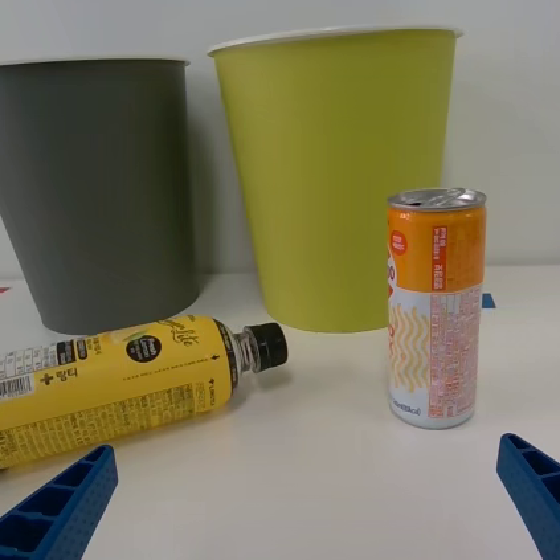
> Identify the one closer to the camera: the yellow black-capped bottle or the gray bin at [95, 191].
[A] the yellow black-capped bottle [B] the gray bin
[A]
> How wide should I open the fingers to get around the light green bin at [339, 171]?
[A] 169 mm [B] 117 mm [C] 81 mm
[A]
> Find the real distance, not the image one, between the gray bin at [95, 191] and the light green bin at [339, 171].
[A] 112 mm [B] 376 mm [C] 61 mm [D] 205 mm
[D]
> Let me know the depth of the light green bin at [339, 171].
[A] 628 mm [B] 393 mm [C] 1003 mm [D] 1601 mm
[B]
